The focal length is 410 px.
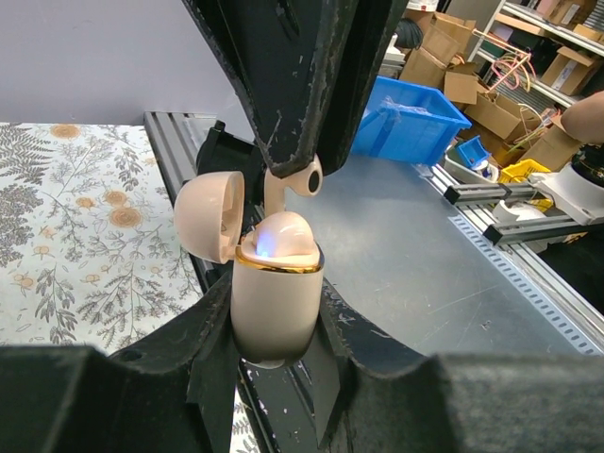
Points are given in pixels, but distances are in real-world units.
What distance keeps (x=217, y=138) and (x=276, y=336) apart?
0.369 m

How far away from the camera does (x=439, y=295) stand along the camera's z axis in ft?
1.896

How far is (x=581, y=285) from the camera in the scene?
0.762m

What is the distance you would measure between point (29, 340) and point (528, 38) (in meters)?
4.525

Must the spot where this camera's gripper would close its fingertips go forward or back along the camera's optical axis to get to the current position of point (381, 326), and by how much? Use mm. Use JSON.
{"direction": "forward", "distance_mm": 354}

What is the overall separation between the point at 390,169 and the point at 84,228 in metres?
0.573

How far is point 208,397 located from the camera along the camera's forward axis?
7.3cm

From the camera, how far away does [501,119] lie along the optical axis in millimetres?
3304

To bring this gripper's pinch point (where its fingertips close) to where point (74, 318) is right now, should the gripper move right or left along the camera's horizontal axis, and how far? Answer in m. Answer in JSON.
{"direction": "left", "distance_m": 0.216}

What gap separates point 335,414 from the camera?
2.79 inches

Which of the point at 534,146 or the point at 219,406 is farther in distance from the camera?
the point at 534,146

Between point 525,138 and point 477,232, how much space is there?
2.952 m

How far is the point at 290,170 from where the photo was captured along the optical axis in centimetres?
11.7

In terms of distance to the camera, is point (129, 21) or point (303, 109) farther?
point (129, 21)

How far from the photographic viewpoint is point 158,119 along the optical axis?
71.0cm

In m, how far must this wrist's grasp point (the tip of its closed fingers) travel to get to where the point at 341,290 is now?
0.389

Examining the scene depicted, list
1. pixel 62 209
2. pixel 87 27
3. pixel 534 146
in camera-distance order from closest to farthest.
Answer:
pixel 62 209 < pixel 87 27 < pixel 534 146

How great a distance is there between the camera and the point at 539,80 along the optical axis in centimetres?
368.1

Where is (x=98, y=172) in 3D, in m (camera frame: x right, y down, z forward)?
(-0.289, -0.077, 0.559)

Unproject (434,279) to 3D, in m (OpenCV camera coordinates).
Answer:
(0.193, 0.078, 0.604)

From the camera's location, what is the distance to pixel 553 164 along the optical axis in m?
2.952

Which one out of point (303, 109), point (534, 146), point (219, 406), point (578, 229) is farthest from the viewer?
point (534, 146)

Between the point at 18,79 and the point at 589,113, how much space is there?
0.990m

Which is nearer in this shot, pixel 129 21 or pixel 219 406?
pixel 219 406

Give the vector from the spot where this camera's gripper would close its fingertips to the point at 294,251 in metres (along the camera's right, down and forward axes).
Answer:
(0.009, -0.015, -0.056)

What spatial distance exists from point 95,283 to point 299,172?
0.385 metres

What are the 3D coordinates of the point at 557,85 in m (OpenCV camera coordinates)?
(2.176, -1.205, 3.574)
